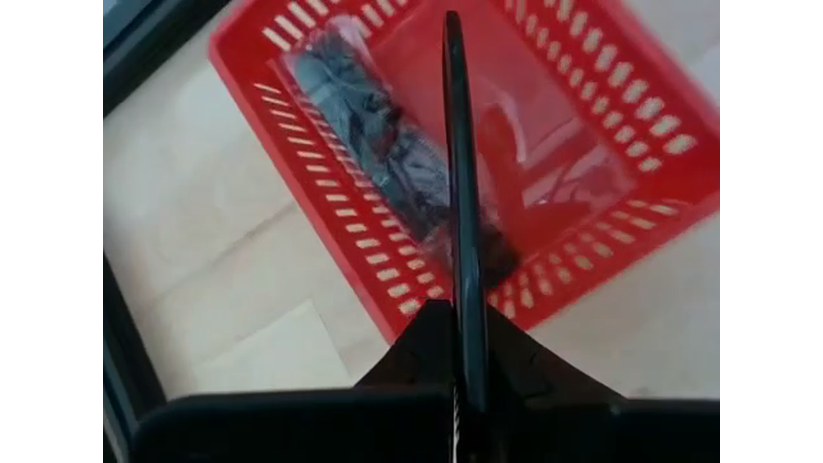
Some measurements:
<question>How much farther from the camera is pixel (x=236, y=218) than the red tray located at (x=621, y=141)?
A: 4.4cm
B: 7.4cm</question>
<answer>B</answer>
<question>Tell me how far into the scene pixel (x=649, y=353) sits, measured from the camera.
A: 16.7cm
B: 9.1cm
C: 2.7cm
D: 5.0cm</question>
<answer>A</answer>
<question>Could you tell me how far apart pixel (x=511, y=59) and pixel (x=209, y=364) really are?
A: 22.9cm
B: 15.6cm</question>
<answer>A</answer>
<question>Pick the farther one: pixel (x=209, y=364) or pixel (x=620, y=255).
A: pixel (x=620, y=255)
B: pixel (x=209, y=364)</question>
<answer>B</answer>
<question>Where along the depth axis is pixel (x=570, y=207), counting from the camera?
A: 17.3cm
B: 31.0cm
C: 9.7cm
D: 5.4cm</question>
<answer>A</answer>
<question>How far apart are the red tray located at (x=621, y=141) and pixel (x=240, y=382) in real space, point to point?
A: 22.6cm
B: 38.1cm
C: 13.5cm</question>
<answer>A</answer>
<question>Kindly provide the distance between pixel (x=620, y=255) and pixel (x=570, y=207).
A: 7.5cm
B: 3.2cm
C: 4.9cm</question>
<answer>C</answer>
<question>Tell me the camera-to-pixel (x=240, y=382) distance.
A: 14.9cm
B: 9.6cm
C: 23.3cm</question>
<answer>C</answer>
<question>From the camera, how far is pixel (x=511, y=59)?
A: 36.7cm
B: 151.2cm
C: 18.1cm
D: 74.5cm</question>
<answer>C</answer>
